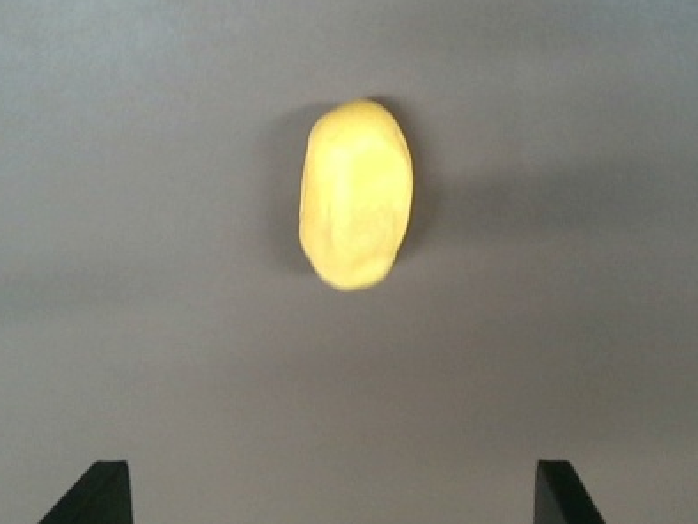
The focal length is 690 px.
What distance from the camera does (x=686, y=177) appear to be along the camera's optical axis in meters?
0.358

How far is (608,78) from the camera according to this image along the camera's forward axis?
33.6cm

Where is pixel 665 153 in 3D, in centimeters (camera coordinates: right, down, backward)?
(16.6, -5.7, -35.2)

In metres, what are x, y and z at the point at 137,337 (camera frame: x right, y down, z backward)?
(-0.115, 0.041, -0.378)

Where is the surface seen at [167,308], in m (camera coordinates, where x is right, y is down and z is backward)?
(-0.097, 0.025, -0.373)

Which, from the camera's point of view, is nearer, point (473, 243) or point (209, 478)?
point (473, 243)

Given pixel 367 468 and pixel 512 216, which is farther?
pixel 367 468

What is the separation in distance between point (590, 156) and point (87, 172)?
0.841ft

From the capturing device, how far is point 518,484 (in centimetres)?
41.7

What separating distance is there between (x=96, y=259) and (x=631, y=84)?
0.947 feet

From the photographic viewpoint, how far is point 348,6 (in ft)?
1.057

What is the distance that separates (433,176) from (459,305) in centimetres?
7.4

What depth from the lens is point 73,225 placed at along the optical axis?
356 mm

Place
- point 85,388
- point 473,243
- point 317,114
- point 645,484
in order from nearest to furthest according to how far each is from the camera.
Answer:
point 317,114 → point 473,243 → point 85,388 → point 645,484

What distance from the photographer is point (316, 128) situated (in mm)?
311

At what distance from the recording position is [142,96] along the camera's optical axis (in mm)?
335

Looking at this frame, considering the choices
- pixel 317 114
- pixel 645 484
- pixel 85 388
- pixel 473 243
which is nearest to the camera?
pixel 317 114

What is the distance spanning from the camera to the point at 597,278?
0.375m

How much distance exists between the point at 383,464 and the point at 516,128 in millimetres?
209

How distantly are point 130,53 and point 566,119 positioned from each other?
8.52 inches

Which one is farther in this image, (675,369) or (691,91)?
(675,369)

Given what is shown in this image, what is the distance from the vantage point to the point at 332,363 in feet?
1.267

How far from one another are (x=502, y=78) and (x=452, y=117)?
0.031 meters
